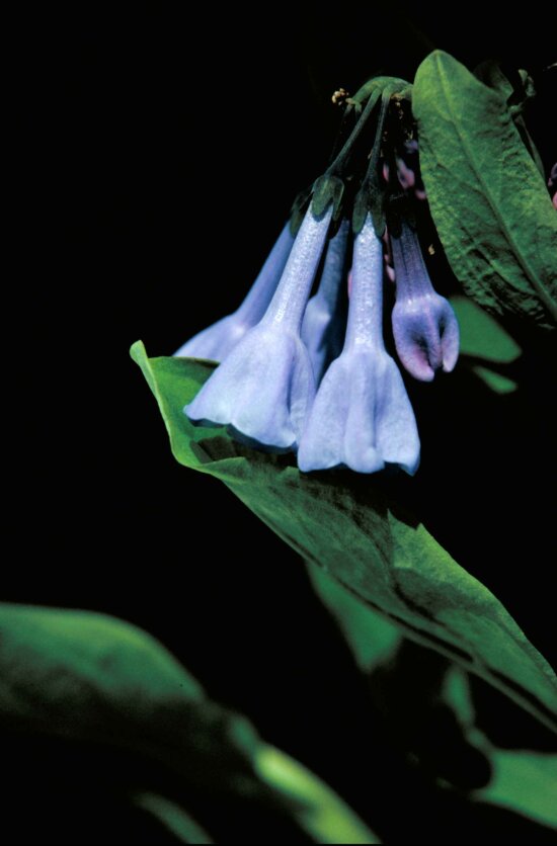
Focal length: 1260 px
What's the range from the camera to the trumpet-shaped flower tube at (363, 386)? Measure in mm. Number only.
118
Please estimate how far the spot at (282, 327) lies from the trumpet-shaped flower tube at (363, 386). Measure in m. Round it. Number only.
0.01
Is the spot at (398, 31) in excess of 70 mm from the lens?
Yes.
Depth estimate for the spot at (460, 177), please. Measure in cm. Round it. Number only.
11
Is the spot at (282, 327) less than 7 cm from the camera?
No.
